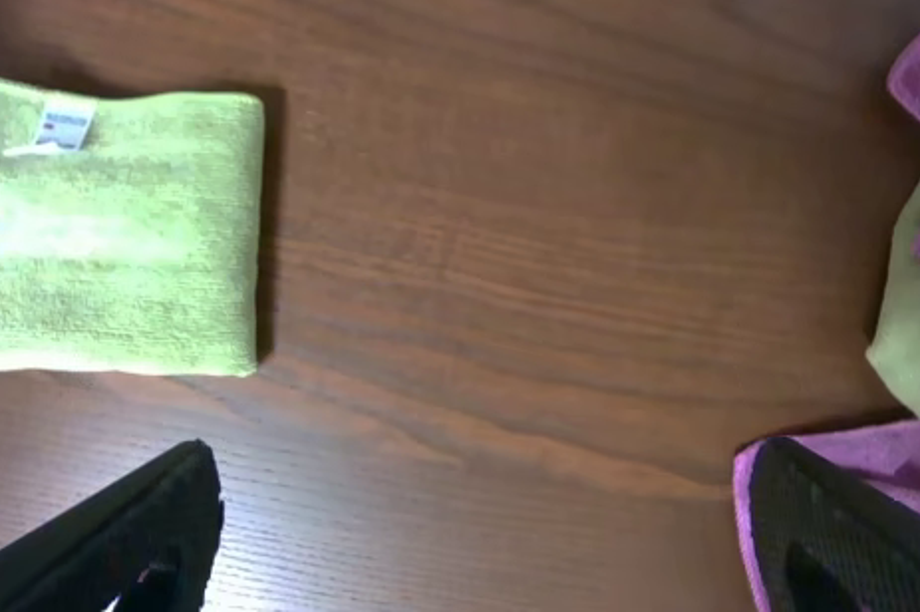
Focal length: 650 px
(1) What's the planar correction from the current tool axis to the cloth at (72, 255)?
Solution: left: 18.2 centimetres, then down: 5.0 centimetres
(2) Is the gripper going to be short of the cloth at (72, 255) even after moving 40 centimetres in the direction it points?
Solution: no
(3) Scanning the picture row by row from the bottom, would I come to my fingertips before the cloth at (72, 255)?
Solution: yes
